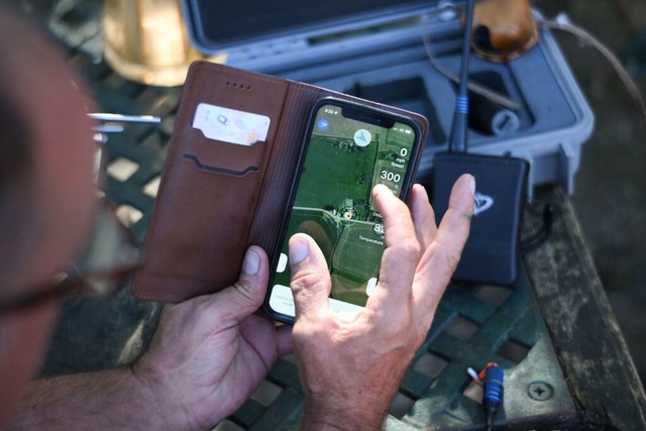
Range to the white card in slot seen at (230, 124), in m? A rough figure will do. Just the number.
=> 0.83
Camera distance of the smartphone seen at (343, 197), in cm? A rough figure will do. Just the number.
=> 83
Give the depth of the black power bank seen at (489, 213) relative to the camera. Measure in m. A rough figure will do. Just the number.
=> 0.88
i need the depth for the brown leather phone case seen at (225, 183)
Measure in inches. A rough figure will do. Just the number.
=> 33
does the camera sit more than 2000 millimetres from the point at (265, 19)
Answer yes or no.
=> no
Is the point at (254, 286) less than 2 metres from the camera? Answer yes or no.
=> yes
